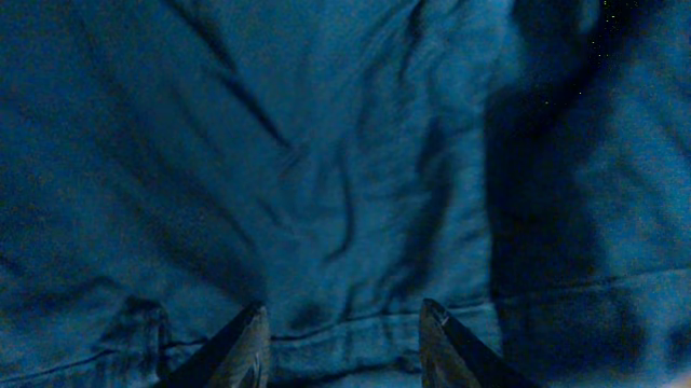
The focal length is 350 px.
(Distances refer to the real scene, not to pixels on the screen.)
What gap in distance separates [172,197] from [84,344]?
0.187 ft

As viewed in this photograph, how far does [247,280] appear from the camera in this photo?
0.133 meters

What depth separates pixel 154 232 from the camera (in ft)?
0.410

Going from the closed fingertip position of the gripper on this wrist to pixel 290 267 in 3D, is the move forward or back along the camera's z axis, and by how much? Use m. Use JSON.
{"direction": "forward", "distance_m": 0.042}

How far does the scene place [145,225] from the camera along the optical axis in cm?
12.4

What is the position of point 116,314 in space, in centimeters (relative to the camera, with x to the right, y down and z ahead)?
(-8.1, 4.2, 12.1)

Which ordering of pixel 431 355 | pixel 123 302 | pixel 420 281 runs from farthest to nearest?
pixel 420 281 → pixel 123 302 → pixel 431 355

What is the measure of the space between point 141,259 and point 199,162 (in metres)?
0.040

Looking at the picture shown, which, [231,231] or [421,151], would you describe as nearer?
[231,231]

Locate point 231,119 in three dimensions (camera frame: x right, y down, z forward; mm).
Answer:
(-42, -28, 129)

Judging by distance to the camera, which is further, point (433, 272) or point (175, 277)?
point (433, 272)

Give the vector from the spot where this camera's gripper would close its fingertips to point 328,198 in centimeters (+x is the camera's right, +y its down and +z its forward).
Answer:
(-0.6, -3.2, 4.7)

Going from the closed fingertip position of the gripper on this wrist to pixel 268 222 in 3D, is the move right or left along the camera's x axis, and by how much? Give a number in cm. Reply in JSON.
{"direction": "left", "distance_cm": 2.9}

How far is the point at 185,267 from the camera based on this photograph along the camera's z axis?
12.8cm

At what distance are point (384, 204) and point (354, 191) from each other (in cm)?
1.5

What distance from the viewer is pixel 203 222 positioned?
12.8 centimetres

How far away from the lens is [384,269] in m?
0.150

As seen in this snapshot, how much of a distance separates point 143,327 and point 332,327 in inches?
2.73

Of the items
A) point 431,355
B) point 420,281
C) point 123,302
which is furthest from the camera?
point 420,281

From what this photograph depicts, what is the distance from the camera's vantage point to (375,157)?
0.147 m

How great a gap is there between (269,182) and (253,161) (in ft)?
0.033

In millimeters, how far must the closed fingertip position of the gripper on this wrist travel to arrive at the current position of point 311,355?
57

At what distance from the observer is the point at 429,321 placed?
8.4cm

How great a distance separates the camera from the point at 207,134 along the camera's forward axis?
12.7 centimetres

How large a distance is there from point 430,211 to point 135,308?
121mm

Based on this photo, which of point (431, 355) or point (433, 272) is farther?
point (433, 272)

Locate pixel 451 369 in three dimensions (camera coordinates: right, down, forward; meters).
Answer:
(0.020, 0.034, 0.068)
